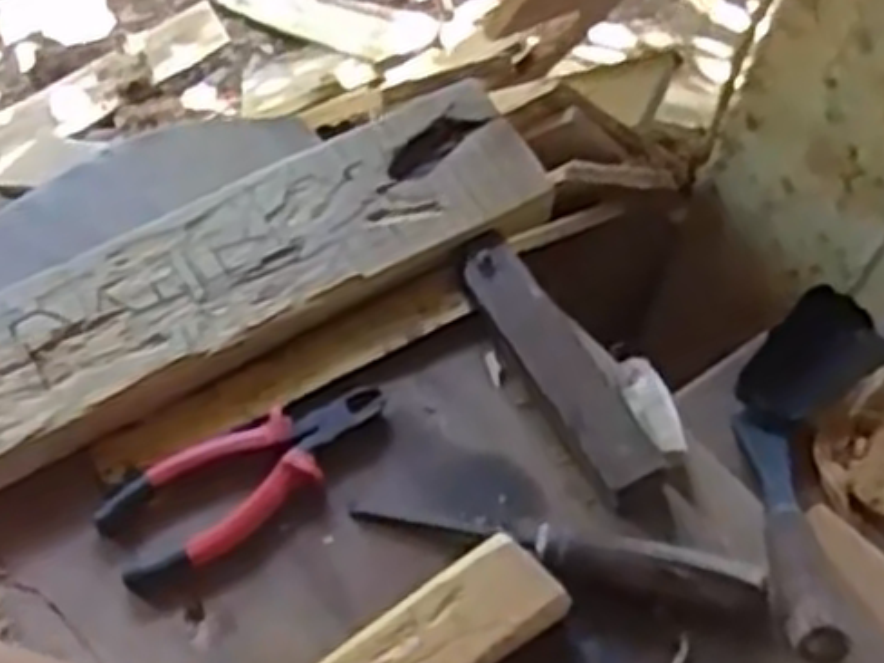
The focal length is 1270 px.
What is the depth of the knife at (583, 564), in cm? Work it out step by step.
Edges: (352, 516), (768, 590)
True size across the line of sight ≈ 24.4 cm
Size in the image = √((768 − 352)² + (590 − 516)²) = 423 px
Depth = focal length × true size ÷ size in the image = 1270 × 24.4 ÷ 423 = 73.3 cm
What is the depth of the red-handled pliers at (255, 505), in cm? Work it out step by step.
Edges: (100, 531), (383, 394)
True size across the line of sight ≈ 19.1 cm
Size in the image = √((383 − 100)² + (531 − 394)²) = 314 px
Depth = focal length × true size ÷ size in the image = 1270 × 19.1 ÷ 314 = 77.3 cm
